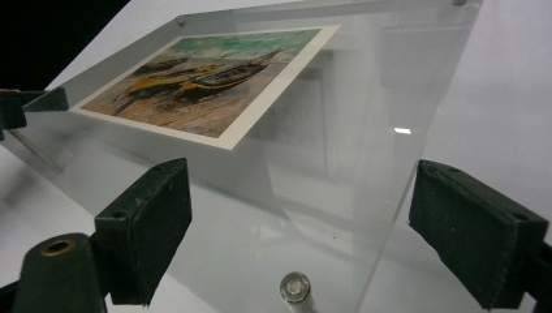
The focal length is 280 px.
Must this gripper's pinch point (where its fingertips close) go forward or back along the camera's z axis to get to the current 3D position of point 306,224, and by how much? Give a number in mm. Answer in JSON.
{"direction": "forward", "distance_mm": 36}

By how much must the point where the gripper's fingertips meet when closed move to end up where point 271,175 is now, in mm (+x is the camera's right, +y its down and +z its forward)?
(-11, 5, 63)

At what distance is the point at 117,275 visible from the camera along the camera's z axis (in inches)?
2.48

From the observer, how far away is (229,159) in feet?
0.649

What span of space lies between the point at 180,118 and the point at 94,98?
118 mm

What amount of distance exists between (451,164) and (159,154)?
206mm

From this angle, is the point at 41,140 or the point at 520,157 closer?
the point at 520,157

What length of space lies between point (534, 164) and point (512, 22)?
0.096 m

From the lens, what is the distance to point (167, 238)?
0.255 ft

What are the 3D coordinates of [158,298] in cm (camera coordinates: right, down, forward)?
(-6.7, 8.1, 16.0)

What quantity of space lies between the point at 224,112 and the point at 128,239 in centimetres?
10.0

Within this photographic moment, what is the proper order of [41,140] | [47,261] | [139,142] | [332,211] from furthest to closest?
[41,140] → [139,142] → [332,211] → [47,261]

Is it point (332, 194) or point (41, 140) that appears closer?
point (332, 194)

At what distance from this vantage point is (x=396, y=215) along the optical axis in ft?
0.421

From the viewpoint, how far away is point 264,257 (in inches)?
5.82

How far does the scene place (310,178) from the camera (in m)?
0.163

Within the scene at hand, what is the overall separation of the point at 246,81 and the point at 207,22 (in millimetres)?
208

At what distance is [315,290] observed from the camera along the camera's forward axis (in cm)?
12.9

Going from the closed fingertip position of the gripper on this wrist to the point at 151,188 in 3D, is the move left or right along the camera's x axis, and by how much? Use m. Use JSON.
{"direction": "left", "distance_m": 0.041}

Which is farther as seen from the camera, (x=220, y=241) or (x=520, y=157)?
(x=220, y=241)

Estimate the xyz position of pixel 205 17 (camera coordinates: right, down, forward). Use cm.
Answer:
(-8.7, -17.1, 34.8)

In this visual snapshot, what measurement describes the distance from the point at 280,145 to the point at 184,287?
3.97 inches

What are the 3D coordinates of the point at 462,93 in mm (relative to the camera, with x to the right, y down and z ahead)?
(102, -34, 152)

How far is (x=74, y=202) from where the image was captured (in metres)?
0.247

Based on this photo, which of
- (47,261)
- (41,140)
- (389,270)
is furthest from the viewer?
(41,140)

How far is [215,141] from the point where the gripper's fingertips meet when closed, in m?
0.046

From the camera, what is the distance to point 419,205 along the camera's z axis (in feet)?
0.298
